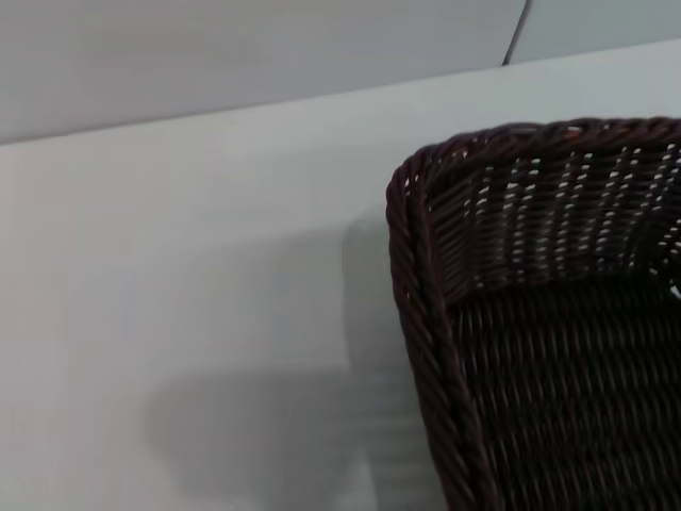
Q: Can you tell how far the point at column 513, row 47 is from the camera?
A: ~44.6 cm
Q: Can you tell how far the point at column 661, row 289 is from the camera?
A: ~37.7 cm
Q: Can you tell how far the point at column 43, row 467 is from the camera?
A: ~31.1 cm
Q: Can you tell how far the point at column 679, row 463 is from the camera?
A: ~32.4 cm
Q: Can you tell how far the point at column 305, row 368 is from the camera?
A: ~34.2 cm
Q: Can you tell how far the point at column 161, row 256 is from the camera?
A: ~37.0 cm
